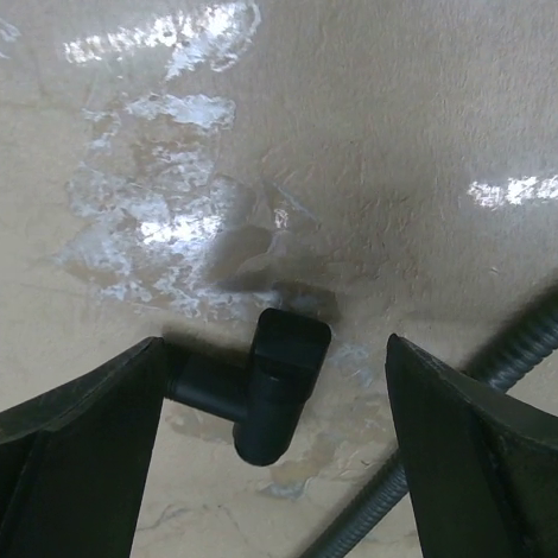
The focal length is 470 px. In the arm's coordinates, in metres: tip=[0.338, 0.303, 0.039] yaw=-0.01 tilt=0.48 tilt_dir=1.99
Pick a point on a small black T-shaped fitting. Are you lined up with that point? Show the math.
Small black T-shaped fitting: at (272, 378)
Going straight down, the gripper lands at: (274, 347)
Gap right in the picture: about 0.000 m
Gap up in the picture: about -0.011 m
Picture right, in the arm's axes = (cos(yaw), sin(yaw)) = (cos(-0.01), sin(-0.01)) = (1.000, -0.010)
Picture up, in the arm's axes = (-sin(yaw), cos(yaw)) = (0.010, 1.000)
Move = gap right * picture right + gap up * picture up = 0.000 * (1.000, -0.010) + (-0.011) * (0.010, 1.000) = (0.000, -0.011) m
Goal = tip + move = (0.338, 0.303) + (0.000, -0.011) = (0.338, 0.292) m
Length of the move = sqrt(0.000^2 + (-0.011)^2) = 0.011 m
Lined up (within 0.02 m)? 0.011 < 0.02, so yes
